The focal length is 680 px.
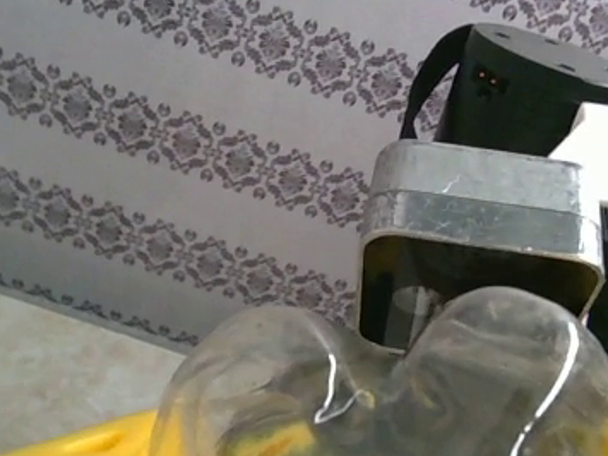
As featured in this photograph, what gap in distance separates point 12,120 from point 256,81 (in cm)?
26.9

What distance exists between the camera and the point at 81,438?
0.086 m

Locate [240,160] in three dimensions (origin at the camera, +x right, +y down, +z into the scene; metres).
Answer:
(-0.066, -0.072, 0.730)

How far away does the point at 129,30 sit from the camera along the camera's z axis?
689mm

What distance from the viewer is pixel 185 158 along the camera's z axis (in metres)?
0.740

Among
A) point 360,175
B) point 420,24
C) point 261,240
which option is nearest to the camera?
point 420,24

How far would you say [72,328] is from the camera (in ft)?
2.442

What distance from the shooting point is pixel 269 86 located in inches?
27.19

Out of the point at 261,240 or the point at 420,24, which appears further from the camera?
the point at 261,240

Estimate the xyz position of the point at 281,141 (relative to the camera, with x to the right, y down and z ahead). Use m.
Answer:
(-0.022, -0.091, 0.714)

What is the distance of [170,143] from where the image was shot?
734mm

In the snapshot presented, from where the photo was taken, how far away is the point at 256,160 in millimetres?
727

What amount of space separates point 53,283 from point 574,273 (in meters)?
0.794

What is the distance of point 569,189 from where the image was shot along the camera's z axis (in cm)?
11.6

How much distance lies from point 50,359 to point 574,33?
1.981 ft

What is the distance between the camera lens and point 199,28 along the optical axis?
676 millimetres

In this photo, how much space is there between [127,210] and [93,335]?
0.456ft

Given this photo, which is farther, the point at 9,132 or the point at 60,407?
the point at 9,132

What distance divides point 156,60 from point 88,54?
0.070 metres

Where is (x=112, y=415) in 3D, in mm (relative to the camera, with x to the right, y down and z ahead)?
(-175, 173, 655)

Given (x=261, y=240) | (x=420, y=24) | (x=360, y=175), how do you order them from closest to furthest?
(x=420, y=24), (x=360, y=175), (x=261, y=240)
